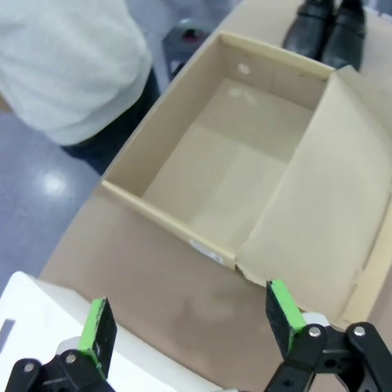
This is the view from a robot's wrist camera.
[request] What's the z-distance of pixel (270,116) from the camera?
[reply] 0.522 metres
[request] Does the shoes @ (327,28) lie farther from the camera than pixel (334,201)? Return a boolean.
[reply] true
[request] Which is the closer of the two, the box @ (249,163) or pixel (373,92)?
[reply] pixel (373,92)
[request] distance camera pixel (22,92)
[reply] 0.449 metres
[request] In terms of distance from the camera, does pixel (223,245) exceed pixel (72,211)? Return a boolean.
[reply] false
[request] Please report the distance between the lens and pixel (170,301).
[reply] 0.436 metres
